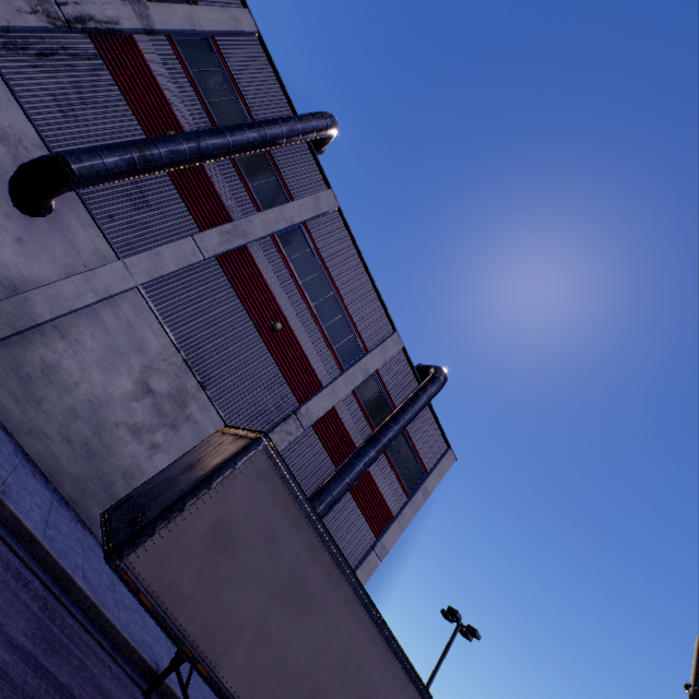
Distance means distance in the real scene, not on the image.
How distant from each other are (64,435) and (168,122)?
11.4 meters

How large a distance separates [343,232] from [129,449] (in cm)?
1311

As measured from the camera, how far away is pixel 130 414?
1151 centimetres

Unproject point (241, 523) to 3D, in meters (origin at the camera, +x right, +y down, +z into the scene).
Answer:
(-1.86, 3.02, 6.05)

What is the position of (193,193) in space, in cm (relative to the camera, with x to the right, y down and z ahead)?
(-595, -595, 1335)

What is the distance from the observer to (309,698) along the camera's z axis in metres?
6.40

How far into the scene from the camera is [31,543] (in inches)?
254

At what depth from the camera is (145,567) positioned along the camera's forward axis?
17.0 ft

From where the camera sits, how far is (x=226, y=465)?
19.9 ft

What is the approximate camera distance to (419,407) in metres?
17.2

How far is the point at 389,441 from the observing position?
15.8 metres

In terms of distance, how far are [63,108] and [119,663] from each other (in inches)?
596

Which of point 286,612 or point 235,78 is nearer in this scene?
point 286,612

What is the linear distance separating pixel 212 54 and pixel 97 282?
10.8 metres

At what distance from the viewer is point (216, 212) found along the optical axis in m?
13.8

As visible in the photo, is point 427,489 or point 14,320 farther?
point 427,489

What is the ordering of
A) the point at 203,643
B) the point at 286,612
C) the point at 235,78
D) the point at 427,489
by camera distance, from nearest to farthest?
the point at 203,643 → the point at 286,612 → the point at 235,78 → the point at 427,489

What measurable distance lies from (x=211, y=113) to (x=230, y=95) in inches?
59.6

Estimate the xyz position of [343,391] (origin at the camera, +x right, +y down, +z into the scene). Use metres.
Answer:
(-0.29, 2.00, 16.59)

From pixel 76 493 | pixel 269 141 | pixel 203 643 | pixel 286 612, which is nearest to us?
pixel 203 643

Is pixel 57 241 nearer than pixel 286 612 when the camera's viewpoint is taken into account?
No

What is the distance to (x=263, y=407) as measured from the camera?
1433 cm

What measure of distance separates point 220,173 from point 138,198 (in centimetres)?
339
